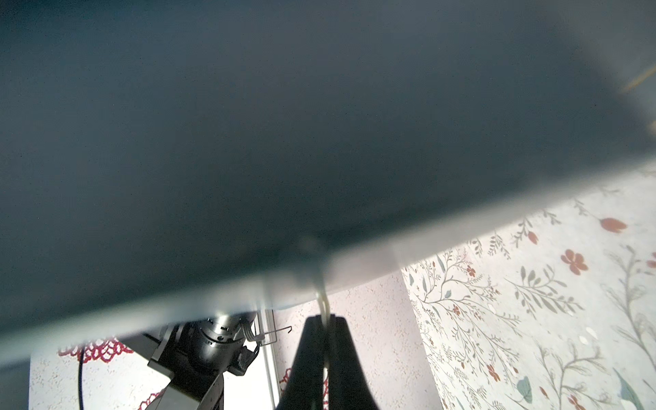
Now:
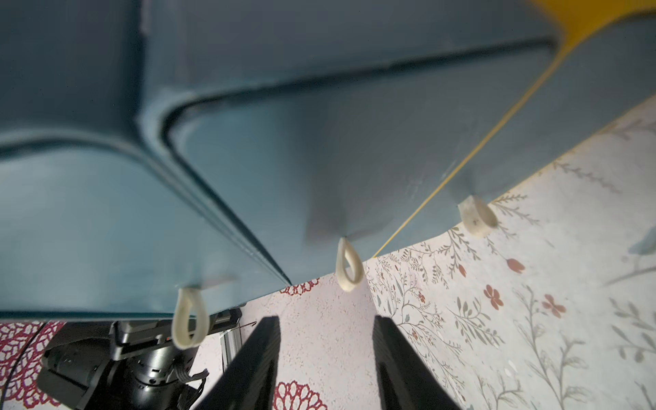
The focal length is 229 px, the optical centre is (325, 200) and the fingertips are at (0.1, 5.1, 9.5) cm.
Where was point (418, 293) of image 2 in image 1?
[467, 267]
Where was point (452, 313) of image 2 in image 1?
[512, 283]
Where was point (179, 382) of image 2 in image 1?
[243, 341]
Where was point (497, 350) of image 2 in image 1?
[572, 317]
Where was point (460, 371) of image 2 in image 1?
[515, 343]
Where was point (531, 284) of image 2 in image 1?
[634, 243]
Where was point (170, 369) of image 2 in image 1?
[237, 328]
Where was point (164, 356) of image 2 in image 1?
[231, 316]
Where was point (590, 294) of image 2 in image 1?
out of view
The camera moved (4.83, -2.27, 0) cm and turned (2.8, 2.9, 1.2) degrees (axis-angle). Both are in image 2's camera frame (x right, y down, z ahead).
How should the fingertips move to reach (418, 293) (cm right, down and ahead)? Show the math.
Match in image 1: (467, 267)
Lens distortion: small
With the camera's turn undone = (467, 267) rotated by (-2.8, -2.9, -1.2) degrees = (455, 274)
Shift in x = 455 − 418 = 37 px
Pixels from centre = 455 − 325 = 130 px
Depth = (focal length × move right − pixels from centre × move ahead) / shift = (229 × 4.83 − 130 × 0) / 37 = (1106.07 − 0) / 37 = 1106.07 / 37 = 29.9 cm
Right of the camera ≈ 12.2 cm
Down from the camera ≈ 11.3 cm
Offset = (right, down, depth) − fingertips = (12.2, 11.3, 29.9) − (0.1, 5.1, 9.5) = (12.1, 6.2, 20.4) cm
Between the fingers? no
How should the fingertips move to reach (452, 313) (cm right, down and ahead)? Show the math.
Match in image 1: (512, 283)
Lens distortion: small
With the camera's turn undone = (512, 283) rotated by (-2.8, -2.9, -1.2) degrees = (498, 289)
Shift in x = 498 − 452 = 46 px
Pixels from centre = 498 − 325 = 173 px
Depth = (focal length × move right − pixels from centre × move ahead) / shift = (229 × 4.83 − 173 × 0) / 46 = (1106.07 − 0) / 46 = 1106.07 / 46 = 24.0 cm
Right of the camera ≈ 13.3 cm
Down from the camera ≈ 11.0 cm
Offset = (right, down, depth) − fingertips = (13.3, 11.0, 24.0) − (0.1, 5.1, 9.5) = (13.2, 5.9, 14.5) cm
Between the fingers? no
